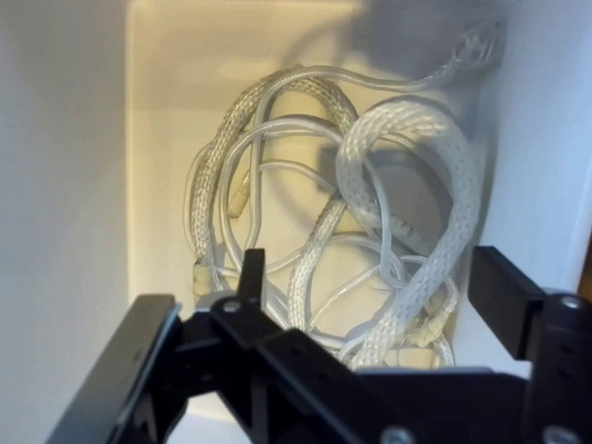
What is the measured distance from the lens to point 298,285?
35.4 cm

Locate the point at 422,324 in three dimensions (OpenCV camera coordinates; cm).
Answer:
(9.5, 7.6, 33.9)

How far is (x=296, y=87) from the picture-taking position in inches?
12.77

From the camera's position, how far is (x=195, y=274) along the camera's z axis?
38.1cm

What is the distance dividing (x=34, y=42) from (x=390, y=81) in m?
0.225

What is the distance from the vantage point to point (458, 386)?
0.301 feet

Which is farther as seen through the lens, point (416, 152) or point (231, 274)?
point (231, 274)

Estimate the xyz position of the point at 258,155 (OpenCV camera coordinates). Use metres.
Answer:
(-0.029, -0.051, 0.341)

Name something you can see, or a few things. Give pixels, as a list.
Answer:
- thick white braided rope [421, 287]

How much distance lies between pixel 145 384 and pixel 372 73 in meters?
0.277

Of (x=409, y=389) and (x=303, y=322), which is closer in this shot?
(x=409, y=389)

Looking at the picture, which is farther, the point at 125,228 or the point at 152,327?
the point at 125,228

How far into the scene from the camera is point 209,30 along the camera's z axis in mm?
334

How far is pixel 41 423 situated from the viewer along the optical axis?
0.324m

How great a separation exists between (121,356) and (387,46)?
0.282 metres

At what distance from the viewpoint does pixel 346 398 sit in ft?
0.256

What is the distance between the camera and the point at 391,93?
0.314 metres

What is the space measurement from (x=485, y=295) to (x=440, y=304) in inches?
7.26
